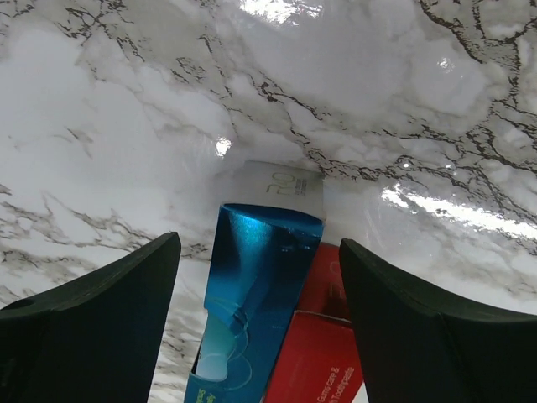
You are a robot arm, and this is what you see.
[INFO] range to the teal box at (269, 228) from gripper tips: 3.2 cm
